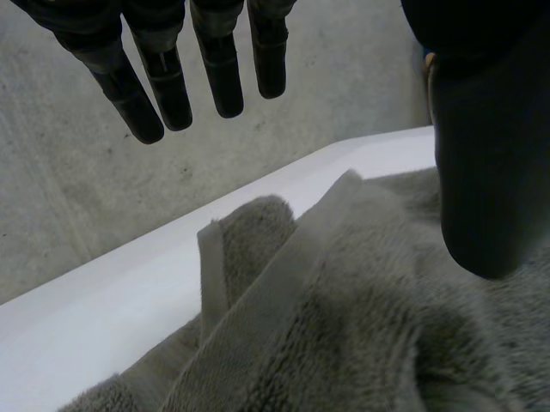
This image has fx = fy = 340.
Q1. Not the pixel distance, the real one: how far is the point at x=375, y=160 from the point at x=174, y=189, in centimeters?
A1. It's about 36.2 cm.

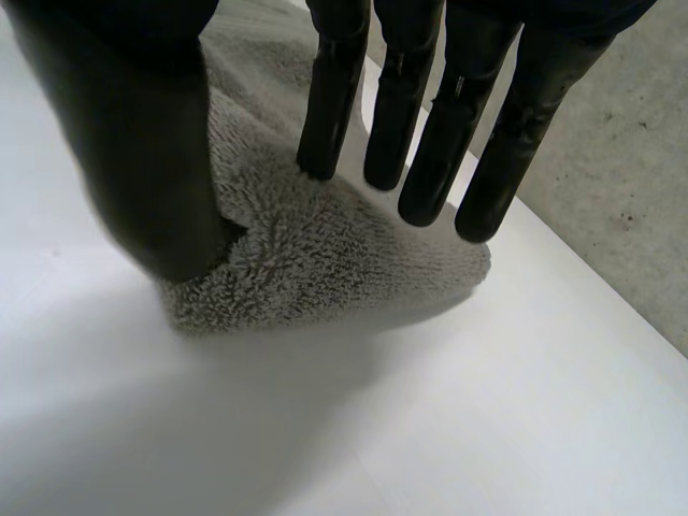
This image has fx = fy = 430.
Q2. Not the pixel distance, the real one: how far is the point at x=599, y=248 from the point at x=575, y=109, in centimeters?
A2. It's about 19.3 cm.

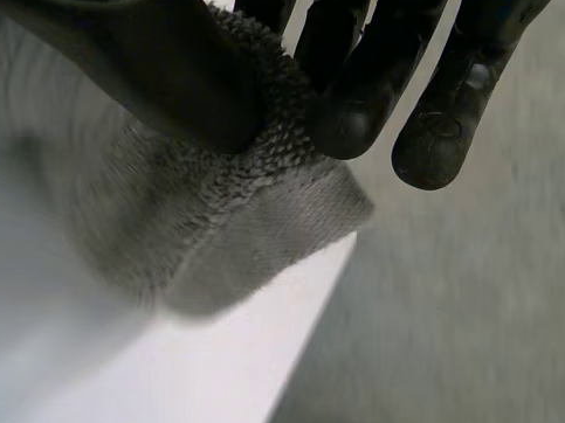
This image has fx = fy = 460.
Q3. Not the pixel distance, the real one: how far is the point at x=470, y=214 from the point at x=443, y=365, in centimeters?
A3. It's about 24.1 cm.

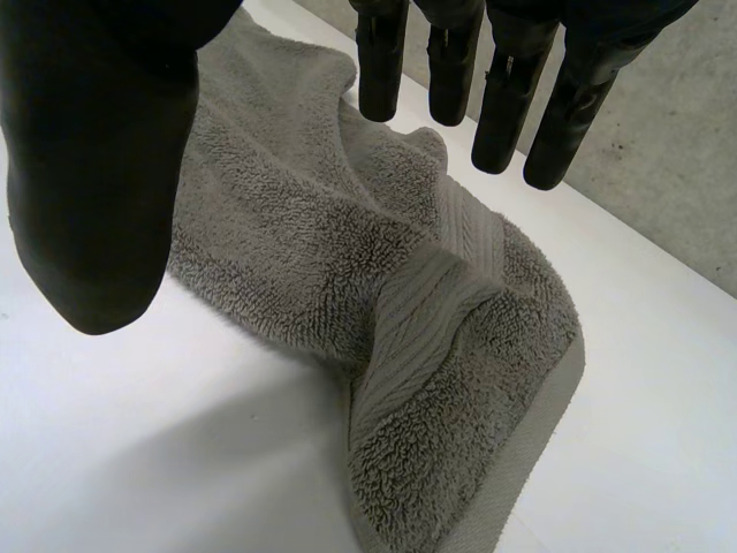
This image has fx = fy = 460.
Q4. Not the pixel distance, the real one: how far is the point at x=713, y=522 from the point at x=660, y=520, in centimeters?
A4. It's about 3.8 cm.

